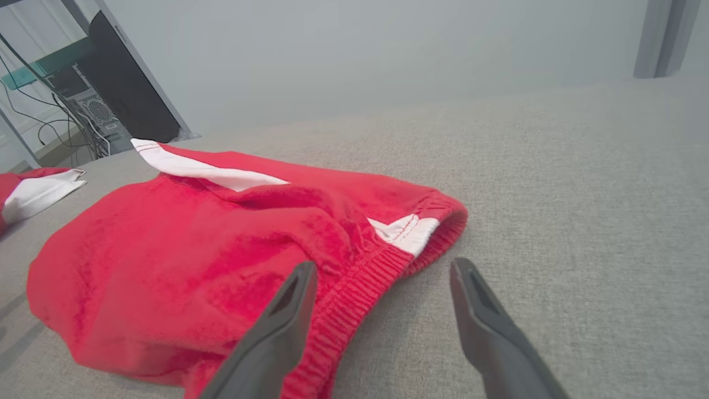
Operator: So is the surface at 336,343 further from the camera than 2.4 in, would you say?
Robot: Yes
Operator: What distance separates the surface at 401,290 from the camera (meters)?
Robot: Roughly 0.156 m
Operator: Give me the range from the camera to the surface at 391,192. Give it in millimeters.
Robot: Roughly 176 mm
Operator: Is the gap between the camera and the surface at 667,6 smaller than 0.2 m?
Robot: No
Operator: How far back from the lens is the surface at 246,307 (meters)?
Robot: Roughly 0.129 m
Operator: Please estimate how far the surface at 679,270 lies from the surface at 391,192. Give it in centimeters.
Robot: Roughly 12.7 cm
